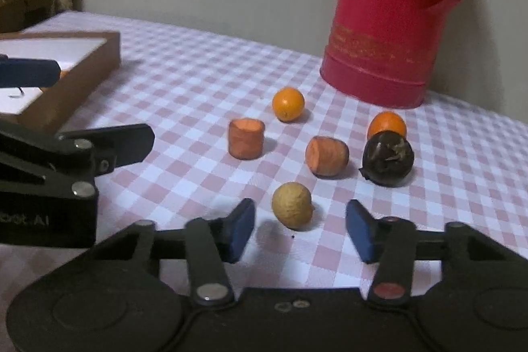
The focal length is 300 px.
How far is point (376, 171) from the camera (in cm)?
22.2
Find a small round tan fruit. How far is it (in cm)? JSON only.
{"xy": [292, 205], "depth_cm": 17.1}
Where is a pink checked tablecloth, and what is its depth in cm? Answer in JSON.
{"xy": [490, 184], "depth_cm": 26.0}
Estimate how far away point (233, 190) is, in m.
0.200
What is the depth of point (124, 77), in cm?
30.9
